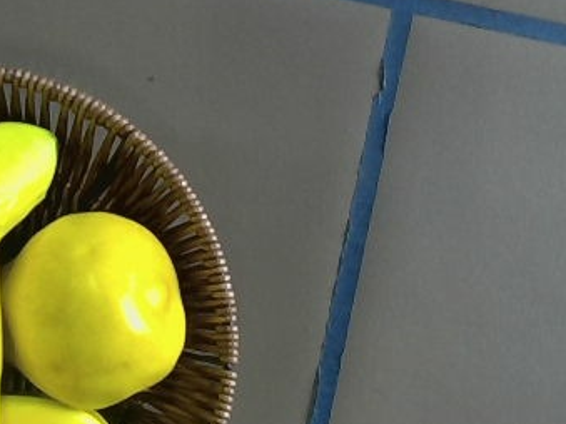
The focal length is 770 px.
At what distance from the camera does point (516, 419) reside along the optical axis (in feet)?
1.215

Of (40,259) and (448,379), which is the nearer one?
(40,259)

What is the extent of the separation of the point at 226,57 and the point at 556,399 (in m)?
0.227

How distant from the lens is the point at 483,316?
0.373m

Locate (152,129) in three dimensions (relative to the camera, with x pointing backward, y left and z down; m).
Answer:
(-0.366, 0.062, -0.039)

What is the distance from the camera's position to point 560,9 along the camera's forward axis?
0.386 m

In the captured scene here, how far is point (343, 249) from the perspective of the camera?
0.369 metres

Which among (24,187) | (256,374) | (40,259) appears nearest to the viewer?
(24,187)

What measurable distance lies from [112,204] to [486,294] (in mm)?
181

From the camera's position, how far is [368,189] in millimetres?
372

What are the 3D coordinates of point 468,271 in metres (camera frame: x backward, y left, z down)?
(-0.374, -0.088, 0.028)

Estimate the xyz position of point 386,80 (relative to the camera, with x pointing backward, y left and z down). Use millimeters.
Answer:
(-377, -49, -63)

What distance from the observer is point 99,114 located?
31.4 centimetres

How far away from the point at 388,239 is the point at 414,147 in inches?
1.80

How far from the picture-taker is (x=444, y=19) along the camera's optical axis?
1.250 ft

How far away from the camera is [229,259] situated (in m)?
0.365

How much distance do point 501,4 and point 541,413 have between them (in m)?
0.197

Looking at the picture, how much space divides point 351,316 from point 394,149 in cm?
8.2

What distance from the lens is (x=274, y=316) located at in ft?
1.196

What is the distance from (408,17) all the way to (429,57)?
0.022 m

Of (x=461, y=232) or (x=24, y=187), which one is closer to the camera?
(x=24, y=187)

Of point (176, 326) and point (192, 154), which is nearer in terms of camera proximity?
point (176, 326)

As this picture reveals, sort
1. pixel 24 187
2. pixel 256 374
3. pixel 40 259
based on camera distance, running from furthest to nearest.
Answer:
pixel 256 374 > pixel 40 259 > pixel 24 187
